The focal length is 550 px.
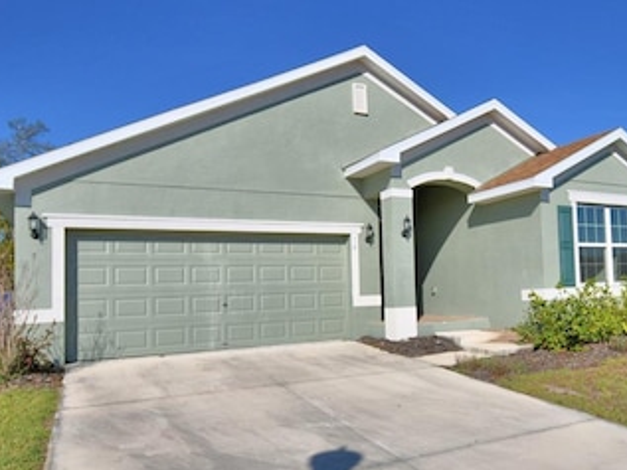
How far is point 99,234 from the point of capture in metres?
11.2

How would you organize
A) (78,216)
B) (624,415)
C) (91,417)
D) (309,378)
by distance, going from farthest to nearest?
(78,216) → (309,378) → (91,417) → (624,415)

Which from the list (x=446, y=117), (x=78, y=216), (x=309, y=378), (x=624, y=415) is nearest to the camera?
(x=624, y=415)

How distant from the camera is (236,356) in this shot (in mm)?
10805

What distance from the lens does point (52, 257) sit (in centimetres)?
1076

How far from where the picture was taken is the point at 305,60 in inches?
510

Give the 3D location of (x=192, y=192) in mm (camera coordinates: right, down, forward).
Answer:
(-2309, -825, 11755)

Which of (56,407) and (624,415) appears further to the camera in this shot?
(56,407)

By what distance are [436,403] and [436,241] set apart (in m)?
8.28

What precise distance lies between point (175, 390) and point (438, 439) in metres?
4.18

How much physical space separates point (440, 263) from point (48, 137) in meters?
32.2

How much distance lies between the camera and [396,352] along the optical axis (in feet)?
34.0

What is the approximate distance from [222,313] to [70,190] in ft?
11.6

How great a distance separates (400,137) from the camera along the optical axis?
13629 mm

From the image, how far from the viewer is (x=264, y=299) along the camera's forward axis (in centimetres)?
1203

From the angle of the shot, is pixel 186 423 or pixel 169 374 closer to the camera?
pixel 186 423

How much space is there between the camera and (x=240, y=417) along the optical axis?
647 centimetres

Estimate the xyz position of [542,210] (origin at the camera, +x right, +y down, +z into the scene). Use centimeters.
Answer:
(486, -53, 1112)

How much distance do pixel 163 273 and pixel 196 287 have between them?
67 cm

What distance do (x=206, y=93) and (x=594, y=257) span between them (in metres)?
9.09

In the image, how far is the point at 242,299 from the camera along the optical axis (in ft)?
39.0

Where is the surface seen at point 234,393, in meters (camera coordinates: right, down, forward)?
(-1.01, 2.15, 7.66)

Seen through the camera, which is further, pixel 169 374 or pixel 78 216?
pixel 78 216
